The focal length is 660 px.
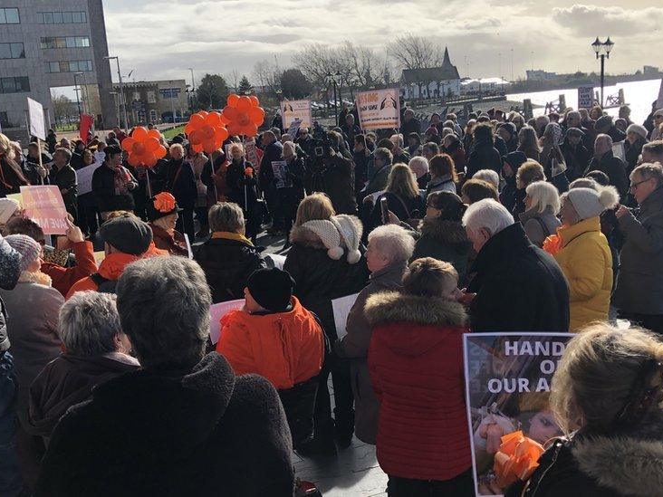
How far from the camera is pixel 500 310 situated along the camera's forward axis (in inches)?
141

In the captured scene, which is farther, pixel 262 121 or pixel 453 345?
pixel 262 121

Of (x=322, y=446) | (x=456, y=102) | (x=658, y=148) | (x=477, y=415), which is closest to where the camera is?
(x=477, y=415)

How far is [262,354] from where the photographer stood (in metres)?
3.69

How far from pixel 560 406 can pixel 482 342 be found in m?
0.86

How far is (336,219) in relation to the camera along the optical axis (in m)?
4.97

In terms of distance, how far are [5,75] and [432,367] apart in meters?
77.2

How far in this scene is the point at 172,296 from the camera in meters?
1.89

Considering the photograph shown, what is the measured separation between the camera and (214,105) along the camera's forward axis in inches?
2521

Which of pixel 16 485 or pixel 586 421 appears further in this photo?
pixel 16 485

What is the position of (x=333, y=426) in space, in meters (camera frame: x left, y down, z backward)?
(-0.02, 1.33, -4.93)

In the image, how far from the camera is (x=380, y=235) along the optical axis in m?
4.17

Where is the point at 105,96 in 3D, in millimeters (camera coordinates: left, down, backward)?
(25941, -17467, -75515)

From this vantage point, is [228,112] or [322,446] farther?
[228,112]

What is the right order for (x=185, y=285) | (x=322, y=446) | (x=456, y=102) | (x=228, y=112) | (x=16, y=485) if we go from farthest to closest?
(x=456, y=102) > (x=228, y=112) > (x=322, y=446) > (x=16, y=485) > (x=185, y=285)

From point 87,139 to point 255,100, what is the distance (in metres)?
7.06

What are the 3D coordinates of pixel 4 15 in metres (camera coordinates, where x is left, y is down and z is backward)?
(34.61, -24.68, -69.53)

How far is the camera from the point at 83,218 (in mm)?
12001

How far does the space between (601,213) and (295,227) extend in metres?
2.29

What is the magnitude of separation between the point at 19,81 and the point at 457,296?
253 ft

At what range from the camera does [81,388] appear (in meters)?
2.72

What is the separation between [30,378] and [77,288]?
0.61 m

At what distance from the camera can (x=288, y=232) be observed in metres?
12.4
